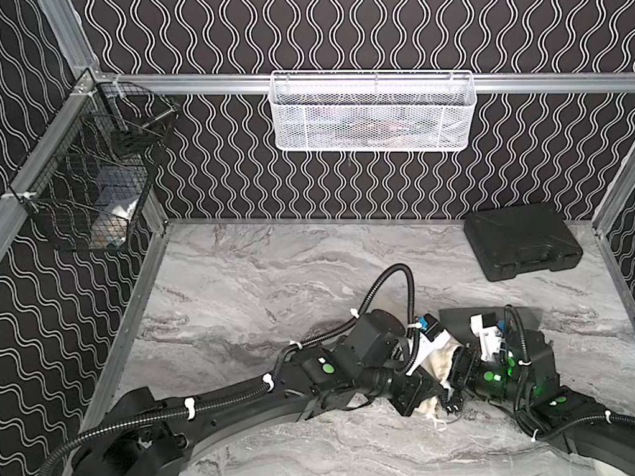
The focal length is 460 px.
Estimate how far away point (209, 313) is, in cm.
105.7
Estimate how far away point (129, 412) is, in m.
0.449
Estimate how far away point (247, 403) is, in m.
0.511
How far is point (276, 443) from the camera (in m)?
0.874
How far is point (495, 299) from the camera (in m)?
1.077
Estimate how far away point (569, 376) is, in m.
0.957
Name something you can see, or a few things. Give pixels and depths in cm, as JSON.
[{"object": "black wire basket", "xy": [110, 128], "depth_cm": 97.9}, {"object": "black plastic case", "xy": [510, 240], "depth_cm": 111.9}]
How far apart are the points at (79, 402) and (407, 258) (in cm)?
77.4
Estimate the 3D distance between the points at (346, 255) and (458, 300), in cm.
29.5
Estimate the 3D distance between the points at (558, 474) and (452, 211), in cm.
67.9
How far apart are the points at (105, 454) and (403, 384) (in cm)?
39.5
